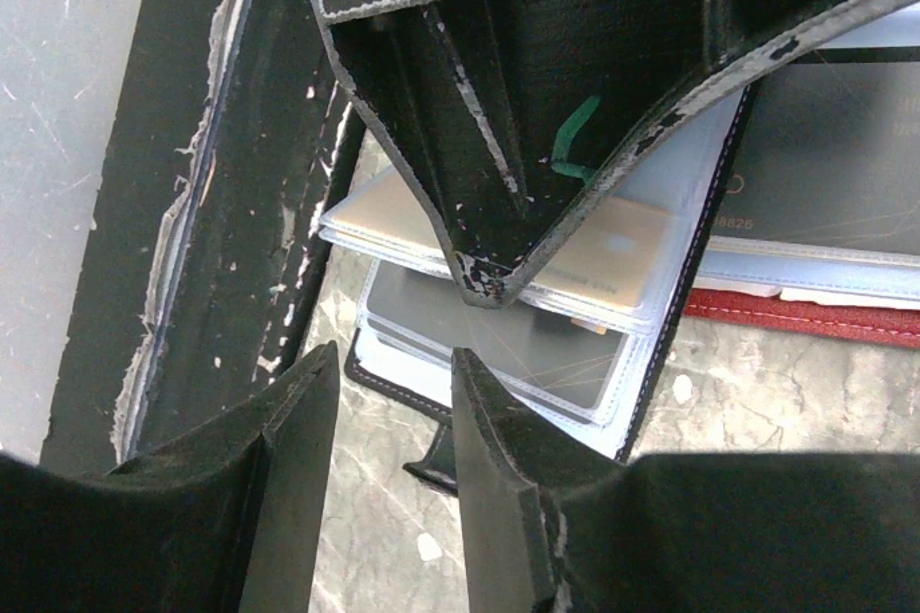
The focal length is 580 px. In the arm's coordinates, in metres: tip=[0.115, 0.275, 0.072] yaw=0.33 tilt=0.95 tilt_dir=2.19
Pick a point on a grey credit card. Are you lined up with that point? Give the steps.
Grey credit card: pixel (851, 178)
Going straight down, the gripper lands at: (463, 345)
Error right in the image ≈ 0.113 m
Error up in the image ≈ 0.049 m
Image right, in the arm's axes = (cos(yaw), sin(yaw)) = (cos(0.33), sin(0.33)) = (0.946, 0.324)
Image up, in the arm's axes = (-sin(yaw), cos(yaw)) = (-0.324, 0.946)
Move = error right * image right + error up * image up = 0.113 * (0.946, 0.324) + 0.049 * (-0.324, 0.946) = (0.091, 0.083) m
New position = tip + move = (0.115, 0.275) + (0.091, 0.083) = (0.206, 0.358) m
Length of the move = sqrt(0.091^2 + 0.083^2) = 0.123 m
Lined up (within 0.02 m)? 0.123 >= 0.02, so no
